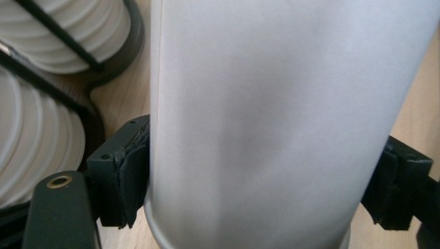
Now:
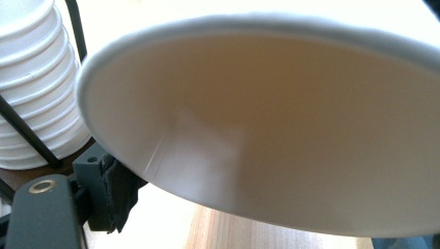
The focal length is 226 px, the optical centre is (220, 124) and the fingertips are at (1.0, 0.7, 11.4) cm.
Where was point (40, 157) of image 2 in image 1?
[81, 60]
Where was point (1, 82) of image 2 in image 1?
out of view
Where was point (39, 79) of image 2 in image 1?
out of view
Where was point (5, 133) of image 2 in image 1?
[40, 33]
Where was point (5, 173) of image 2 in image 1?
[50, 76]
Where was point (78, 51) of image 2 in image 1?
out of view
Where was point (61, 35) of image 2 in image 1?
out of view
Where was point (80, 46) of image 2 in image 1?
out of view
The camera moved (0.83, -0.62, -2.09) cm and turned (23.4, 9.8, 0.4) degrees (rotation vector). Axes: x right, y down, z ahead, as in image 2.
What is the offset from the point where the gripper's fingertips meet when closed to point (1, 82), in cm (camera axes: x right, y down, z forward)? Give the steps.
In image 1: out of view, so can't triangulate
Depth by eye ≈ 12.1 cm
Right of the camera = (x - centre x) × depth / focal length = (1 - 220) × 12.1 / 226 = -11.7 cm
Down from the camera = (y - centre y) × depth / focal length = (82 - 124) × 12.1 / 226 = -2.2 cm
From the fingertips = (right, down, depth) - fingertips = (-11.7, -2.2, 12.1) - (1.0, 0.7, 11.4) = (-12.7, -2.9, 0.7) cm
Would closing now pinch that exact spot? no
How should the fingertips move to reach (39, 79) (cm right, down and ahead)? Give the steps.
In image 1: out of view, so can't triangulate
Depth by eye ≈ 13.5 cm
Right of the camera = (x - centre x) × depth / focal length = (39 - 220) × 13.5 / 226 = -10.8 cm
Down from the camera = (y - centre y) × depth / focal length = (79 - 124) × 13.5 / 226 = -2.7 cm
From the fingertips = (right, down, depth) - fingertips = (-10.8, -2.7, 13.5) - (1.0, 0.7, 11.4) = (-11.8, -3.4, 2.1) cm
Would closing now pinch that exact spot? no
